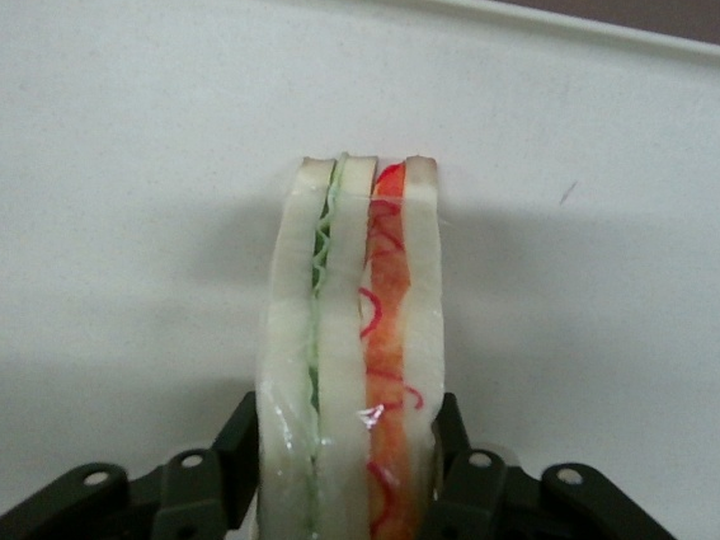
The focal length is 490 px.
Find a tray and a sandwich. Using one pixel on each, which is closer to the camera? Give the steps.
Tray: pixel (132, 136), depth ≈ 16.3 cm
Sandwich: pixel (356, 327), depth ≈ 13.4 cm
Comparison: 13.4 < 16.3
Closer: sandwich
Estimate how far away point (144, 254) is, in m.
0.172
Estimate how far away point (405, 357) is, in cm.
13.2
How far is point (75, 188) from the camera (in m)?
0.165
